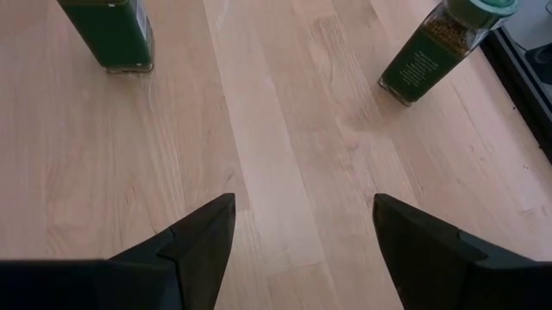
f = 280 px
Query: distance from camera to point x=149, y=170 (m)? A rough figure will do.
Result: around 0.22 meters
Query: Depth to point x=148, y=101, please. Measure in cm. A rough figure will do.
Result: around 24 centimeters
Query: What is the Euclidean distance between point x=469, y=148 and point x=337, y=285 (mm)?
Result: around 185 millimeters
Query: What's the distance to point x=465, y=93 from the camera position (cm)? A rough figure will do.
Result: around 29 centimeters
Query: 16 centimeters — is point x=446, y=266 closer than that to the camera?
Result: yes
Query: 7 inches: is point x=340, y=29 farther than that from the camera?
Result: yes
